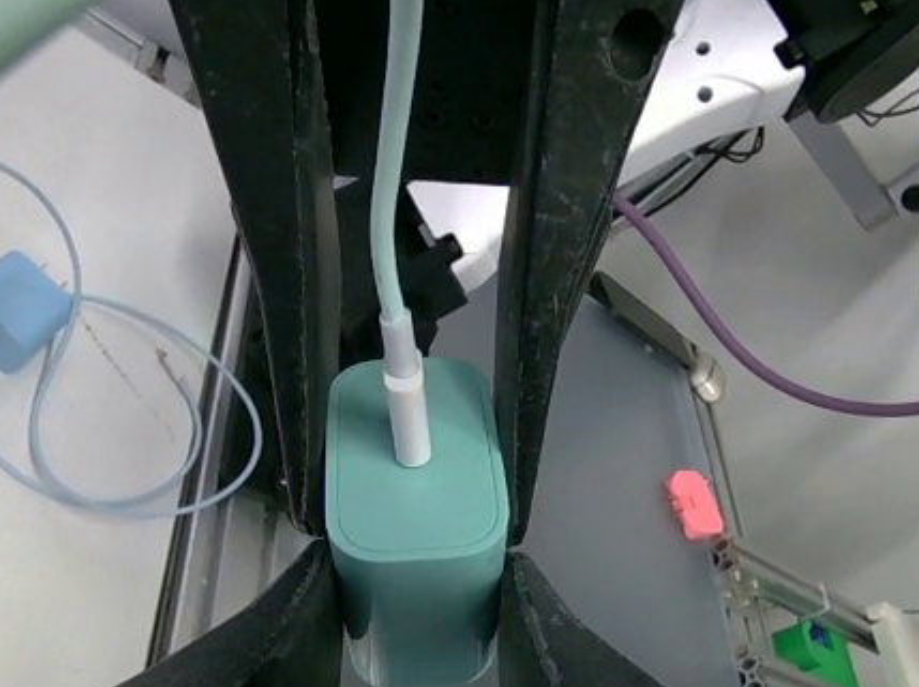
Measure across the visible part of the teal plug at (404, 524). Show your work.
Real size ≈ 2.8 cm
Edge pixels: (328, 524), (508, 524)
Apparent size = 508 - 328 = 180 px
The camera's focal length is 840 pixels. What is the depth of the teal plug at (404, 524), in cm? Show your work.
Distance from the camera = focal length * real size / apparent size = 840 * 2.8 / 180 = 13.1 cm
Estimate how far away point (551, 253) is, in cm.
12.7
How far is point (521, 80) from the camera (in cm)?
15.2
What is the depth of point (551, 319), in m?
0.131
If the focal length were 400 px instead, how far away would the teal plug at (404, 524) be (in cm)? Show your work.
Distance from the camera = focal length * real size / apparent size = 400 * 2.8 / 180 = 6.2 cm
